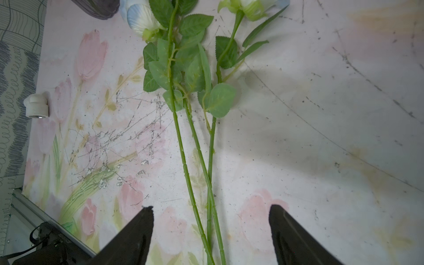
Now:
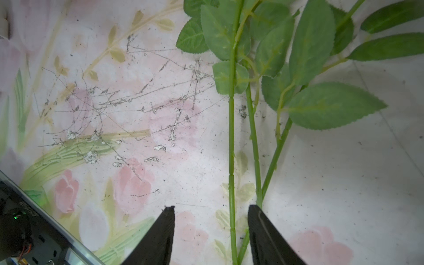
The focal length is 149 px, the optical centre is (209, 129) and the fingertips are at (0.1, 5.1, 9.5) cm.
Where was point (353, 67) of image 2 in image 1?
[248, 69]
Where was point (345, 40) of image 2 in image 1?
[235, 55]
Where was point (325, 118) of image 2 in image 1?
[223, 108]
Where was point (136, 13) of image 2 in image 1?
[119, 76]
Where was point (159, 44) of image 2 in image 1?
[134, 91]
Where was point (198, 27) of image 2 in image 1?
[151, 75]
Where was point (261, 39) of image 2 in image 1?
[186, 70]
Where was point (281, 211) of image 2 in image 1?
[231, 185]
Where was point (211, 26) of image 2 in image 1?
[156, 72]
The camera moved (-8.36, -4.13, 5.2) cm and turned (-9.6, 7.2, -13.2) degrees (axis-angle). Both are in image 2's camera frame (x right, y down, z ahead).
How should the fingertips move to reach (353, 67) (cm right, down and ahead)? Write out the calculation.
Match in image 1: (248, 69)
Lens distortion: small
Without the rotation = (248, 69) rotated by (9.6, -7.2, 13.2) degrees = (247, 50)
Parallax in x = 247 − 353 = -106 px
Pixels from centre = 247 − 209 = 38 px
Depth = (focal length × move right − pixels from centre × move ahead) / parallax = (149 × (-8.36) − 38 × 5.2) / (-106) = (-1245.64 − 197.6) / (-106) = -1443.24 / (-106) = 13.6 cm
Right of the camera ≈ 13.2 cm
Down from the camera ≈ -5.3 cm
From the fingertips = (right, down, depth) − fingertips = (13.2, -5.3, 13.6) − (0.1, 5.1, 9.5) = (13.1, -10.4, 4.1) cm
If I closed now, would that point be between the fingertips? no
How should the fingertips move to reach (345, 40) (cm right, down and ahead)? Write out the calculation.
Match in image 1: (235, 55)
Lens distortion: small
Without the rotation = (235, 55) rotated by (9.6, -7.2, 13.2) degrees = (238, 30)
Parallax in x = 238 − 345 = -107 px
Pixels from centre = 238 − 209 = 29 px
Depth = (focal length × move right − pixels from centre × move ahead) / parallax = (149 × (-8.36) − 29 × 5.2) / (-107) = (-1245.64 − 150.8) / (-107) = -1396.44 / (-107) = 13.1 cm
Right of the camera ≈ 12.0 cm
Down from the camera ≈ -7.4 cm
From the fingertips = (right, down, depth) − fingertips = (12.0, -7.4, 13.1) − (0.1, 5.1, 9.5) = (11.9, -12.5, 3.6) cm
If I closed now, would that point be between the fingertips? no
